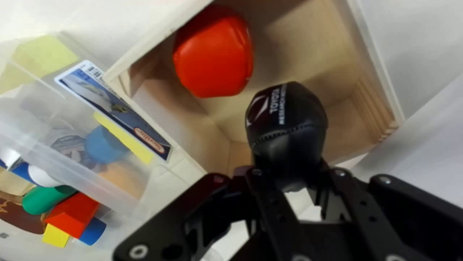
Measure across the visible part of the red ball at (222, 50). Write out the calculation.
Real size ≈ 4.8 cm
Edge pixels: (172, 54), (253, 48)
Size in pixels = √((253 - 172)² + (54 - 48)²) = 81 px
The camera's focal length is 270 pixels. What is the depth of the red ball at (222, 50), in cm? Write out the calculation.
Distance from the camera = focal length × real size / size in pixels = 270 × 4.8 / 81 = 16.0 cm
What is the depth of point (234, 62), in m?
0.161
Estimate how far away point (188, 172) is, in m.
0.291
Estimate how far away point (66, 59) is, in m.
0.184
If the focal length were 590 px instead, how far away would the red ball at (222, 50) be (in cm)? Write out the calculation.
Distance from the camera = focal length × real size / size in pixels = 590 × 4.8 / 81 = 35.0 cm
